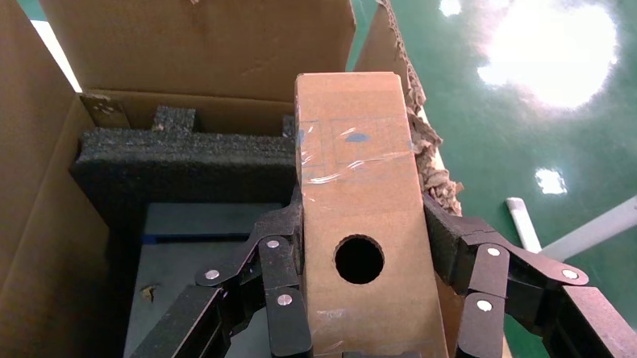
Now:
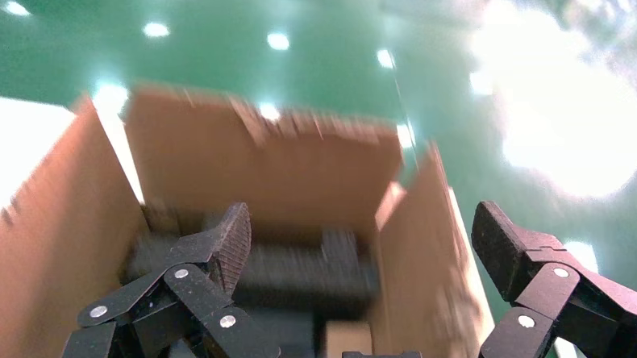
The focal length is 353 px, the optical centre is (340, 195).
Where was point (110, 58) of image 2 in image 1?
out of view
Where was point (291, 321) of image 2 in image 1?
[259, 208]
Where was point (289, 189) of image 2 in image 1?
[239, 65]
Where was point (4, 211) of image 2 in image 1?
out of view
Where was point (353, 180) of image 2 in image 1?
[306, 48]
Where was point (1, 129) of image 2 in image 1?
out of view
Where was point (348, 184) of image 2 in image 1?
[301, 54]
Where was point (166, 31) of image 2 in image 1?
out of view
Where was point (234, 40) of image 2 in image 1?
out of view
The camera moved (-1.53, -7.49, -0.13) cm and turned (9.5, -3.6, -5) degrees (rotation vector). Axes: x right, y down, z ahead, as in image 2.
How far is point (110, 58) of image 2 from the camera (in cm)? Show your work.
In image 1: out of view, so can't triangulate
Depth by eye ≈ 55.8 cm
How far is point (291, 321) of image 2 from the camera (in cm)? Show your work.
In image 1: (259, 208)
Lens distortion: small
Corrected for the turn = (259, 208) rotated by (-9.5, 3.6, 5) degrees = (277, 261)
Shift in y = 261 − 321 = -60 px
Pixels from centre = 261 − 195 = 66 px
Depth = (focal length × move down − pixels from centre × move ahead) / shift = (353 × (-7.49) − 66 × (-0.13)) / (-60) = (-2643.97 − (-8.58)) / (-60) = -2635.39 / (-60) = 43.9 cm
